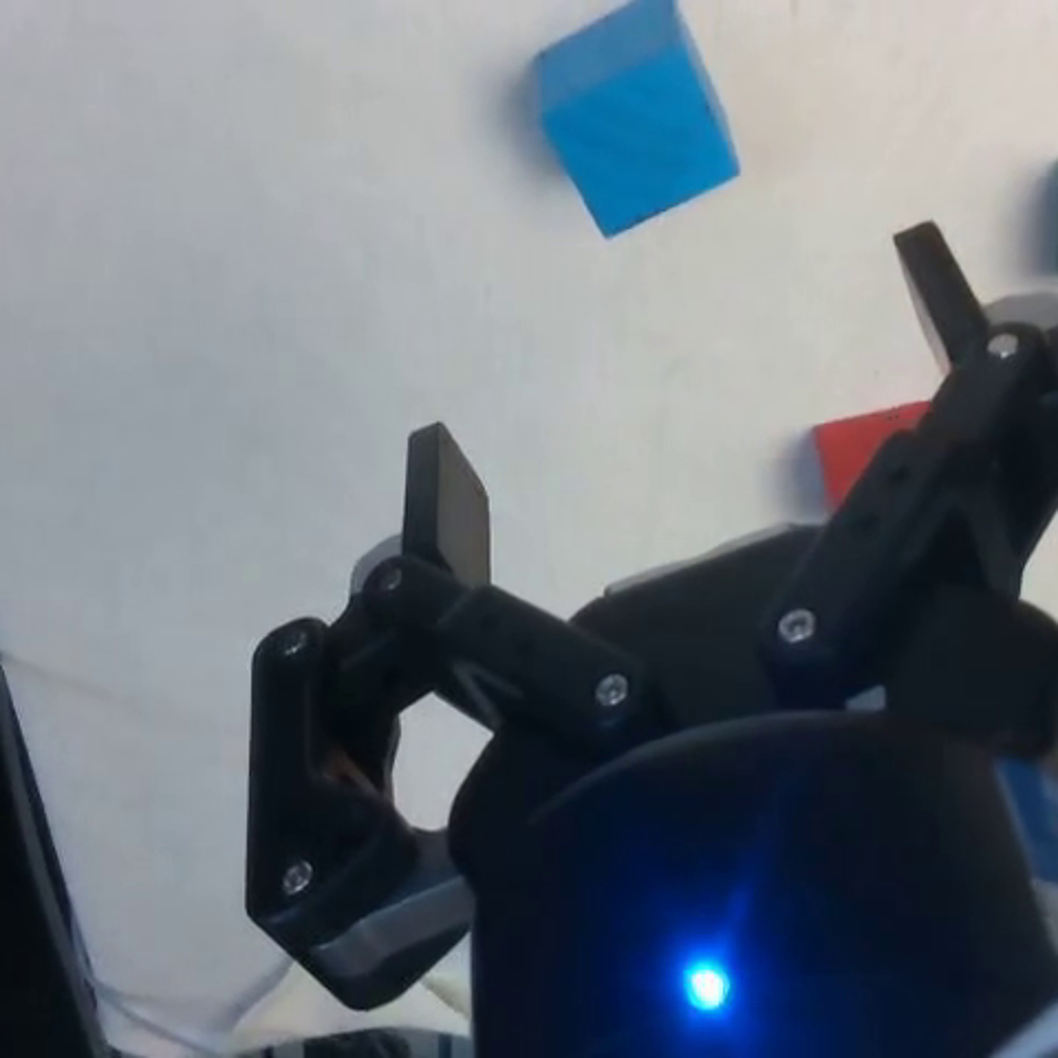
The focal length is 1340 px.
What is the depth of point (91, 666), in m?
0.666
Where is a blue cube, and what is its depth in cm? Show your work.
Location: (631, 115)
Edges: (556, 150), (707, 78)
Span in pixels = √((707 - 556)² + (150 - 78)²) = 167 px
True span ≈ 5.1 cm
Depth = focal length × true span / span in pixels = 1340 × 5.1 / 167 = 40.9 cm
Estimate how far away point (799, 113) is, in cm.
47.3
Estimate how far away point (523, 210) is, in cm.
49.9
